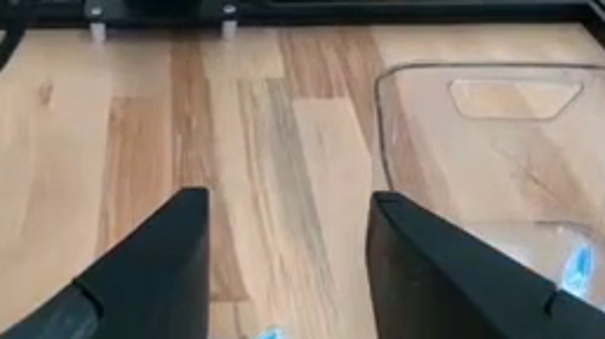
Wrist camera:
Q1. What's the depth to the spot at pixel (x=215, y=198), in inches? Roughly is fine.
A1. 19 inches

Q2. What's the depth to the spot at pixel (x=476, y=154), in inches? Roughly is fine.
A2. 21 inches

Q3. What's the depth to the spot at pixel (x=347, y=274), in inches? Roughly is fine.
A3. 17 inches

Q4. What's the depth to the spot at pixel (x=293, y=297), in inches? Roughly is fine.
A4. 17 inches

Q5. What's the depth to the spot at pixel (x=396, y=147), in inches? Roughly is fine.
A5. 21 inches

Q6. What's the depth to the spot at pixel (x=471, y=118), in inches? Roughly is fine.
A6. 22 inches

